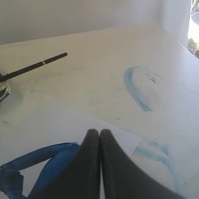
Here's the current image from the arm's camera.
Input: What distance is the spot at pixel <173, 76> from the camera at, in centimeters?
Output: about 43.9 centimeters
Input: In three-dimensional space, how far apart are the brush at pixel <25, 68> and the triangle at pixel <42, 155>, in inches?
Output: about 9.0 inches
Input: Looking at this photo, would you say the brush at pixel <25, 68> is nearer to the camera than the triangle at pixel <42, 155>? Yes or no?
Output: no
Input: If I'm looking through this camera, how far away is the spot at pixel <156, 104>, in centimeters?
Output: about 37.5 centimeters
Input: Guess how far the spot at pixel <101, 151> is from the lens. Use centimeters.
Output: about 9.6 centimeters
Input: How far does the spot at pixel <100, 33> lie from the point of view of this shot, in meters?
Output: about 0.678 meters
